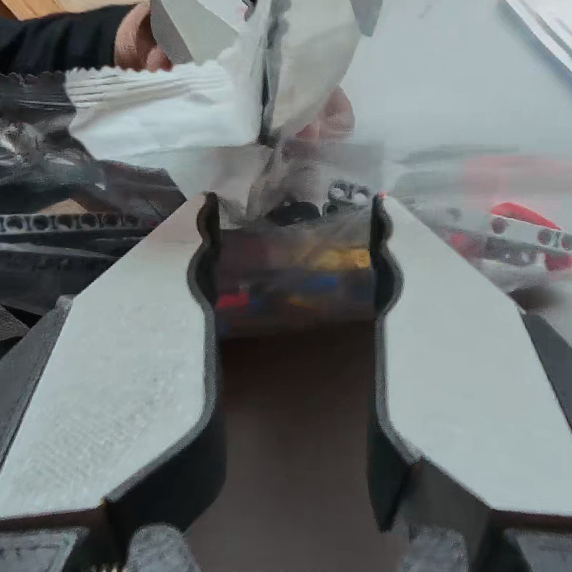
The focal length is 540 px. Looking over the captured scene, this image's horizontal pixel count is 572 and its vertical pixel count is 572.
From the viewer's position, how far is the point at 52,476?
0.07 metres

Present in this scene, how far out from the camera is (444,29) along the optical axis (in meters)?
0.09

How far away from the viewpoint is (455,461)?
70mm

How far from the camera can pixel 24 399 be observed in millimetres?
79

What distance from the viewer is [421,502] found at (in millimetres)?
72

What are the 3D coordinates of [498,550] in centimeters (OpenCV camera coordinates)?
(2.5, 3.1, 6.5)

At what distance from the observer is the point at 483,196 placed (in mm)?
133

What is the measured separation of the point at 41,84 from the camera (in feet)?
0.37

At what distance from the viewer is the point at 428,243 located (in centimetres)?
11.1

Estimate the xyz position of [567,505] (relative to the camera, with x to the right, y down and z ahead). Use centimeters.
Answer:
(3.3, 2.5, 6.5)

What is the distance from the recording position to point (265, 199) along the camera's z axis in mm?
126
